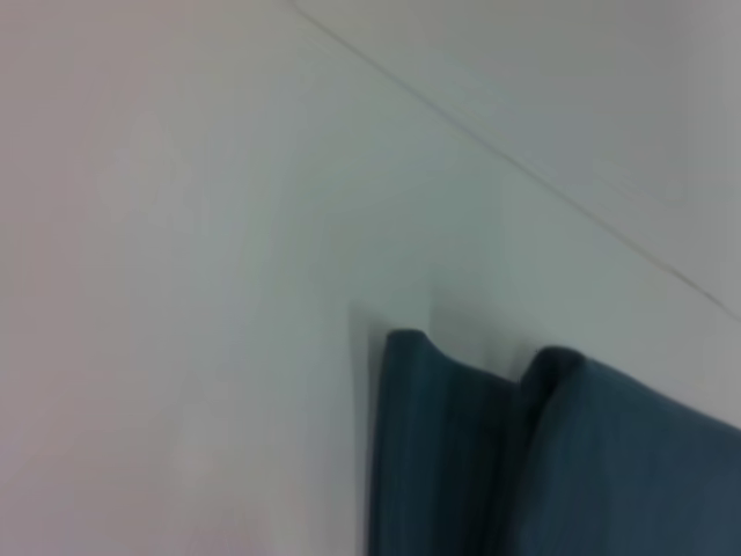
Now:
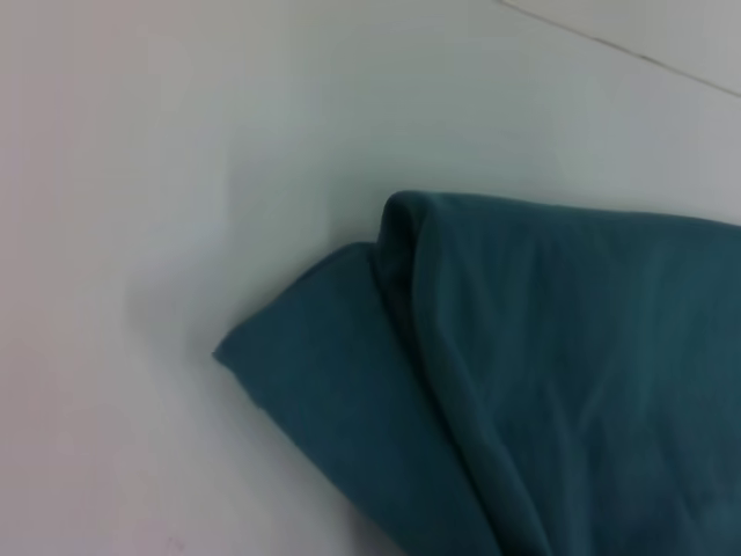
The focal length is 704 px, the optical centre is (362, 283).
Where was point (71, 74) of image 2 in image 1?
[332, 218]
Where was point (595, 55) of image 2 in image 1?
[681, 287]
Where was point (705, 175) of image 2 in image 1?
out of view
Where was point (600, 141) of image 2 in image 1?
[683, 360]
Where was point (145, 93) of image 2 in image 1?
[377, 244]
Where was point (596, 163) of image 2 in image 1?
[680, 378]
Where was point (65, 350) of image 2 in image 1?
[307, 438]
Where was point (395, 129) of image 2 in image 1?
[540, 313]
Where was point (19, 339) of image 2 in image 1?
[278, 421]
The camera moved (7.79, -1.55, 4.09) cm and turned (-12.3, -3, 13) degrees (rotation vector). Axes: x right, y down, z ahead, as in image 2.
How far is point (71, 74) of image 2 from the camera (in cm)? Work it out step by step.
In image 1: (332, 218)
Lens distortion: small
With the camera's turn undone = (332, 218) rotated by (12.3, 3, -13) degrees = (336, 66)
Parallax in x = 336 − 71 = 265 px
Pixels from centre = 336 − 362 = -26 px
Depth = (focal length × move right − pixels from centre × move ahead) / parallax = (704 × 7.79 − (-26) × 4.09) / 265 = (5484.16 − (-106.34)) / 265 = 5590.5 / 265 = 21.1 cm
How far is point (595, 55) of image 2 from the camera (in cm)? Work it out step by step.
In image 1: (681, 287)
Lens distortion: small
With the camera's turn undone = (681, 287) rotated by (12.3, 3, -13) degrees = (713, 51)
Parallax in x = 713 − 595 = 118 px
Pixels from centre = 713 − 362 = 351 px
Depth = (focal length × move right − pixels from centre × move ahead) / parallax = (704 × 7.79 − 351 × 4.09) / 118 = (5484.16 − 1435.59) / 118 = 4048.57 / 118 = 34.3 cm
